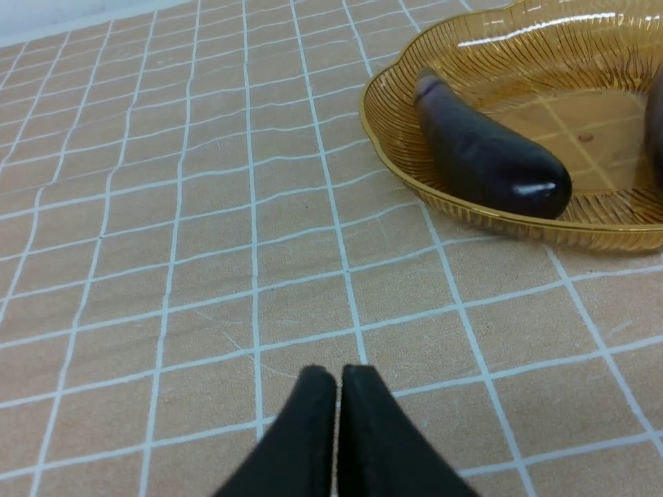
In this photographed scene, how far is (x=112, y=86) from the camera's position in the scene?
545 millimetres

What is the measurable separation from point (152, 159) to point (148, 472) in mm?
249

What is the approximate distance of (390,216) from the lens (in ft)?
1.12

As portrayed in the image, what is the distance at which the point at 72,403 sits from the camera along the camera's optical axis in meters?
0.29

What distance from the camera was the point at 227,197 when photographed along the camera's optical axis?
15.23 inches

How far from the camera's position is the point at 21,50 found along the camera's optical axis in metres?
0.66

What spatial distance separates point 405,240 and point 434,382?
0.09 metres

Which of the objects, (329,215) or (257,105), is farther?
(257,105)

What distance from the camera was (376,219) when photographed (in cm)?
34.3

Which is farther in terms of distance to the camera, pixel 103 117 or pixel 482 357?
pixel 103 117

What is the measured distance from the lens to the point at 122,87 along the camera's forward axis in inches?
21.29

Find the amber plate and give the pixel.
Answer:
(403, 159)

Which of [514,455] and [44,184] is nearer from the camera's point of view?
[514,455]

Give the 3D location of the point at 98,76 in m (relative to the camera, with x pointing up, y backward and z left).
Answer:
(0.155, -0.566, 0.211)

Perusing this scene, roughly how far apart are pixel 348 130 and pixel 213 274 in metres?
0.15

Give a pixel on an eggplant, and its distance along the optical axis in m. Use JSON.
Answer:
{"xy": [486, 155], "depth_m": 0.298}

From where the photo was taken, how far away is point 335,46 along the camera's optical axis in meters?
0.52

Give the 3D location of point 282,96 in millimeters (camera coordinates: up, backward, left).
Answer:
(115, -473, 37)

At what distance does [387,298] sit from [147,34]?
45.5 centimetres
